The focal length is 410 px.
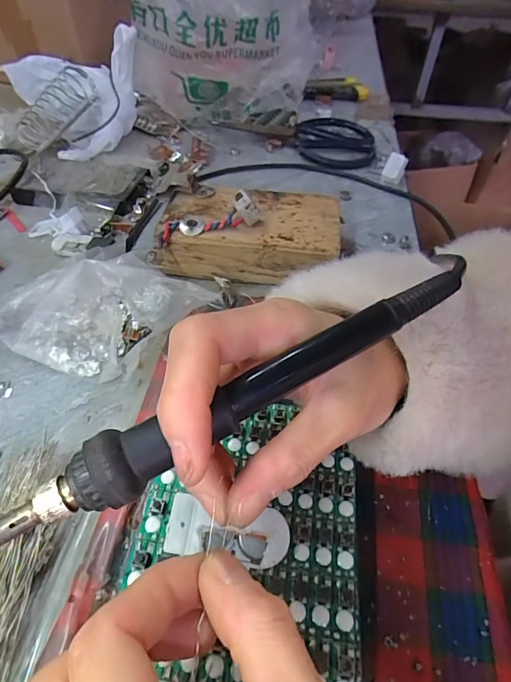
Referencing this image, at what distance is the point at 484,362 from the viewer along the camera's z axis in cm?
16.9

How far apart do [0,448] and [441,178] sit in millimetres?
1761

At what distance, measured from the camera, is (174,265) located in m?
0.332

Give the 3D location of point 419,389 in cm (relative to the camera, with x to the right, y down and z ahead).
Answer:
(6.2, 1.8, 15.5)

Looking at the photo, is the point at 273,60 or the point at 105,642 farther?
the point at 273,60

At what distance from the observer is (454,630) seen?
18.4 cm

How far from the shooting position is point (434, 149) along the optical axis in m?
1.642

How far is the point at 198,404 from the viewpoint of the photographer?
4.61 inches

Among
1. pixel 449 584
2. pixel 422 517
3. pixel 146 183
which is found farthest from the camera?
pixel 146 183

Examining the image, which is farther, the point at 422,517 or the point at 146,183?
the point at 146,183

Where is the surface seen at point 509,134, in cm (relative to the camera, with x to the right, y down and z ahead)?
(92.9, -75.4, 150.2)

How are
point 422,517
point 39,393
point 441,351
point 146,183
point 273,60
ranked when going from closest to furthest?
point 441,351 → point 422,517 → point 39,393 → point 146,183 → point 273,60

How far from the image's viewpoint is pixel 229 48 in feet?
1.423

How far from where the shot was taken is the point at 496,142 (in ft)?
5.051

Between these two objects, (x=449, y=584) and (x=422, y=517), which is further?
(x=422, y=517)

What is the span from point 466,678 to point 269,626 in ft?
0.433

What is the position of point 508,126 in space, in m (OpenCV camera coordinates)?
(0.922, -0.779, 1.497)

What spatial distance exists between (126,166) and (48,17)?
0.301 metres

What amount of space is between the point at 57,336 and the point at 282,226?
0.186 m

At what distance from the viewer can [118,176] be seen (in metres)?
0.420

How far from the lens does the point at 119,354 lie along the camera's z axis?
286mm

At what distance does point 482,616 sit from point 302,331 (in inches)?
6.34

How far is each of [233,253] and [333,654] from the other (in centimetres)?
25.0
